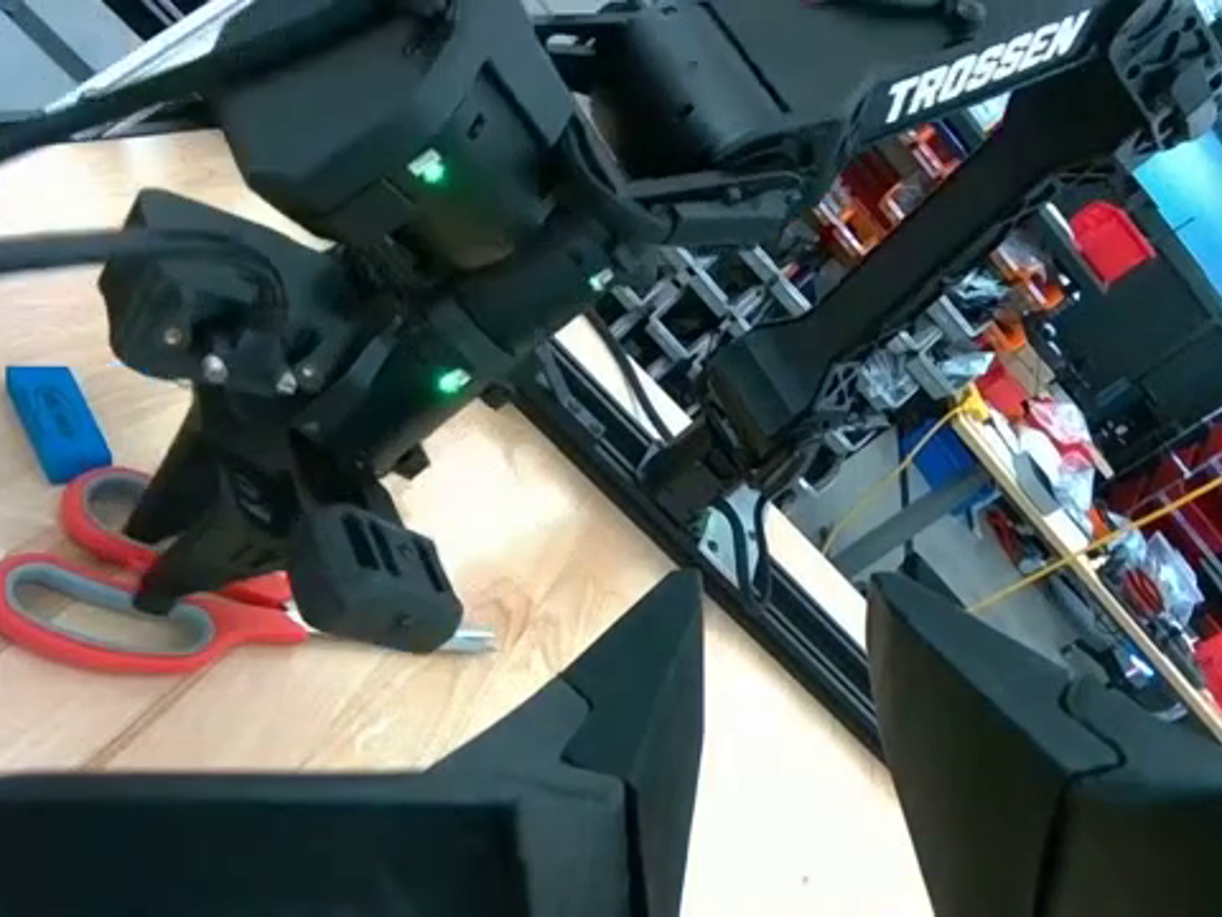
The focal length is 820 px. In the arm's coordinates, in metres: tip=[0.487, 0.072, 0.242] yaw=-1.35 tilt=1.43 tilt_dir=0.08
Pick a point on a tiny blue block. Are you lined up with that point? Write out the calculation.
Tiny blue block: at (49, 403)
Where the gripper would land if lowered vertically: below the picture
Offset right in the picture ≈ -0.136 m
Offset up in the picture ≈ 0.184 m
Picture right, in the arm's axes = (cos(yaw), sin(yaw)) = (cos(-1.35), sin(-1.35)) = (0.219, -0.976)
Picture up, in the arm's axes = (-sin(yaw), cos(yaw)) = (0.976, 0.219)
Move = offset right × picture right + offset up × picture up = -0.136 × (0.219, -0.976) + 0.184 × (0.976, 0.219) = (0.150, 0.173) m
Target = tip + move = (0.487, 0.072) + (0.150, 0.173) = (0.637, 0.245) m
Distance to move = √(0.150² + 0.173²) = 0.229 m
Lined up (within 0.02 m)? 0.229 ≥ 0.02, so no
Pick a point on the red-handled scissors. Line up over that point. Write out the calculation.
Red-handled scissors: at (248, 615)
Where the gripper would land if lowered vertically: below the picture
Offset right in the picture ≈ -0.035 m
Offset up in the picture ≈ 0.151 m
Picture right, in the arm's axes = (cos(yaw), sin(yaw)) = (cos(-1.35), sin(-1.35)) = (0.219, -0.976)
Picture up, in the arm's axes = (-sin(yaw), cos(yaw)) = (0.976, 0.219)
Move = offset right × picture right + offset up × picture up = -0.035 × (0.219, -0.976) + 0.151 × (0.976, 0.219) = (0.140, 0.067) m
Target = tip + move = (0.487, 0.072) + (0.140, 0.067) = (0.627, 0.139) m
Distance to move = √(0.140² + 0.067²) = 0.155 m
Lined up before moving (within 0.02 m)? 0.155 ≥ 0.02, so no
